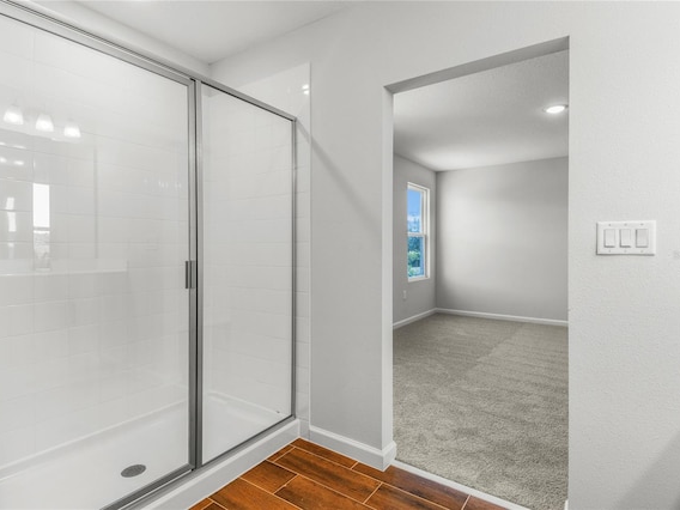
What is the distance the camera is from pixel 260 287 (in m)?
2.34

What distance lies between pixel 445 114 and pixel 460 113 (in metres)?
0.14

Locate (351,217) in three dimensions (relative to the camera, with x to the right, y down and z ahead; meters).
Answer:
(0.06, -0.21, 2.18)

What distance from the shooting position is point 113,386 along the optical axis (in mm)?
2119

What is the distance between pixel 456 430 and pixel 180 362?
1.73m

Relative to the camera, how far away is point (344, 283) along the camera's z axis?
87.2 inches

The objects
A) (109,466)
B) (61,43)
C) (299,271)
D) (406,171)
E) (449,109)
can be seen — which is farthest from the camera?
(406,171)

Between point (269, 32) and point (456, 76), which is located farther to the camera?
point (269, 32)

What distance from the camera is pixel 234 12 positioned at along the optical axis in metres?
2.24

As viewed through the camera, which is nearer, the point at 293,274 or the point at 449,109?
the point at 293,274

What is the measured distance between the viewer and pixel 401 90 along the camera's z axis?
6.98 feet

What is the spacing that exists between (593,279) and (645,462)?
702mm

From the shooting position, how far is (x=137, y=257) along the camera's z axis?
80.4 inches

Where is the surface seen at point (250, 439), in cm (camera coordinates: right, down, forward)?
(-49, 101, 214)

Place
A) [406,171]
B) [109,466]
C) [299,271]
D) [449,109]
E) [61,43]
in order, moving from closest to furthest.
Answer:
[61,43], [109,466], [299,271], [449,109], [406,171]

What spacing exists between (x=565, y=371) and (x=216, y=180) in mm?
3521

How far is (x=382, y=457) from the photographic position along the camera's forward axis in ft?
6.77

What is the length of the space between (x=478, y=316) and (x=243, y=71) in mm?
5270

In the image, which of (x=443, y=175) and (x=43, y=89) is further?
(x=443, y=175)

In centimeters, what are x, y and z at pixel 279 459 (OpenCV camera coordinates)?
(-34, 113, 216)

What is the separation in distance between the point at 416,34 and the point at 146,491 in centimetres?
245

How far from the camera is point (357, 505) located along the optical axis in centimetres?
178

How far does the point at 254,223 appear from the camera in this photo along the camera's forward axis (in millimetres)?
2295
